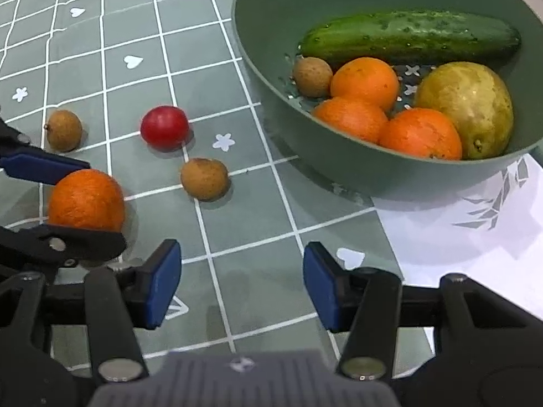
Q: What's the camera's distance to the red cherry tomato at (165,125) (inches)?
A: 9.7 in
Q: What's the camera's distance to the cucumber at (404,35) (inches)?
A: 9.5 in
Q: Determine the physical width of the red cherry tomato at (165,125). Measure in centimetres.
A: 3.0 cm
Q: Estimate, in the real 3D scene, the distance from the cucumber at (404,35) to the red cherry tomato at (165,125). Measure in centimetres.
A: 16.0 cm
